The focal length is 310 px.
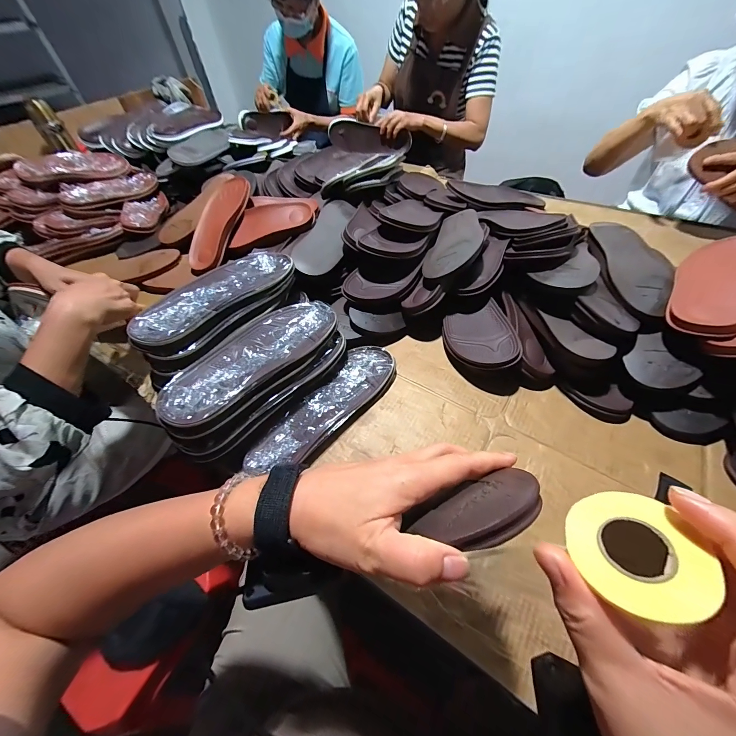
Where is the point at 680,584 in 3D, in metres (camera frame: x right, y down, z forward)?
(0.127, 0.088, 0.127)

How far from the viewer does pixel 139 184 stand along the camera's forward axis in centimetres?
85.1

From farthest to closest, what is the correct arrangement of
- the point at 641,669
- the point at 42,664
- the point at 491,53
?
the point at 491,53 → the point at 42,664 → the point at 641,669

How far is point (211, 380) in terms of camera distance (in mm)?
386

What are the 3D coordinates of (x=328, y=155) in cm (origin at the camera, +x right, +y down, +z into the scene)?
(-11.7, -63.6, 93.2)

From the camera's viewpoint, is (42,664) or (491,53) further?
(491,53)

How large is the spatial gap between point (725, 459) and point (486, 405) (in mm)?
294

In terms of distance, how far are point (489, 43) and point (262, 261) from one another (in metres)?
1.030

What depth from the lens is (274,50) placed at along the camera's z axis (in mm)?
1217

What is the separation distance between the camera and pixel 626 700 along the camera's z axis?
12.9 cm

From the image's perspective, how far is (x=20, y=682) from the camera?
0.627ft

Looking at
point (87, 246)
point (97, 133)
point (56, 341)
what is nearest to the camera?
point (56, 341)

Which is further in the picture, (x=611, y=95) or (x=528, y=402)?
(x=611, y=95)

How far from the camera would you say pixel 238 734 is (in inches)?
13.16

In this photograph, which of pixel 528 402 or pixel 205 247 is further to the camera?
pixel 205 247

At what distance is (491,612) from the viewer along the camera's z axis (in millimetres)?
321

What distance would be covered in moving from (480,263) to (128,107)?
1.359 metres

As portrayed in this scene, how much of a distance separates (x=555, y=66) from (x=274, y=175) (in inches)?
44.19

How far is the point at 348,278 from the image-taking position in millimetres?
555

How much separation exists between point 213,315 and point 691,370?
634 mm

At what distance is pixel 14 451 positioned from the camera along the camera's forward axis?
0.359 meters

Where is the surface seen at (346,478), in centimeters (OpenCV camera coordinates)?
(-1.4, 7.4, 20.7)

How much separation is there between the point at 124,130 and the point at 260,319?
879mm
